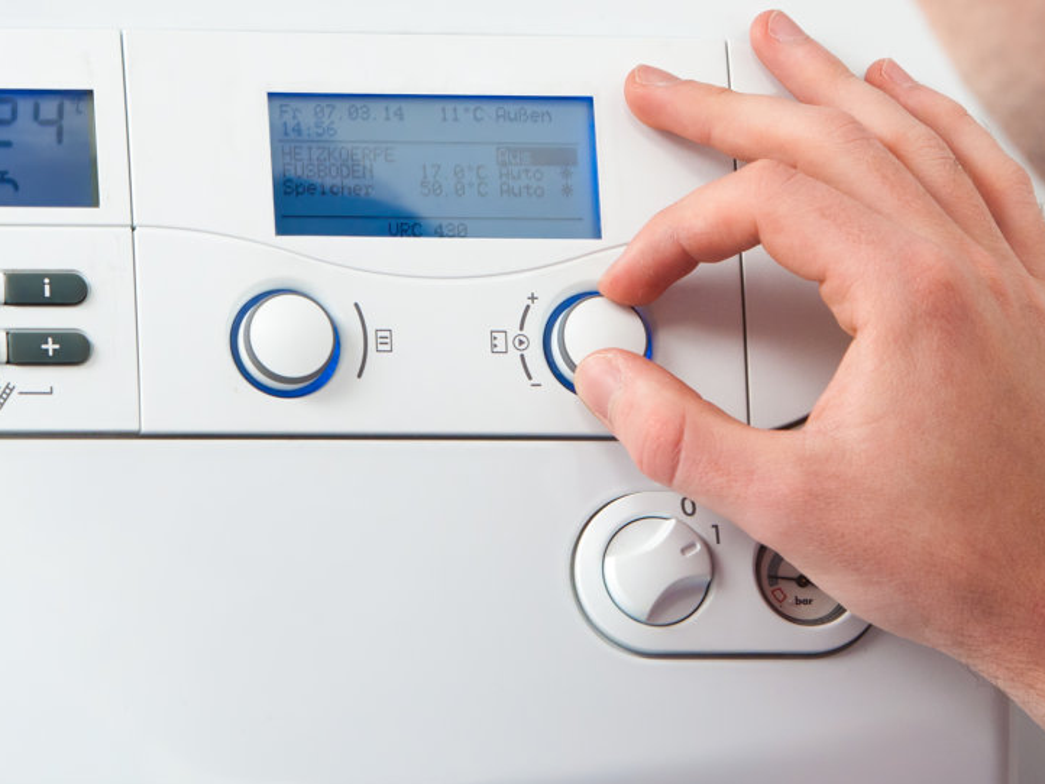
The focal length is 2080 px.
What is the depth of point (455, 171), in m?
0.558
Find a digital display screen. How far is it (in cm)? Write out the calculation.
Pixel: (434, 168)
Edge pixels: (274, 159), (594, 171)
Span in the image = √((594 − 274)² + (171 − 159)²) = 320 px
Actual span ≈ 8.6 cm
Distance = focal length × actual span ÷ span in the image = 2080 × 8.6 ÷ 320 = 55.9 cm
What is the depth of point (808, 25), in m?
0.594
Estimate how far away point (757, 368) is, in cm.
56.4
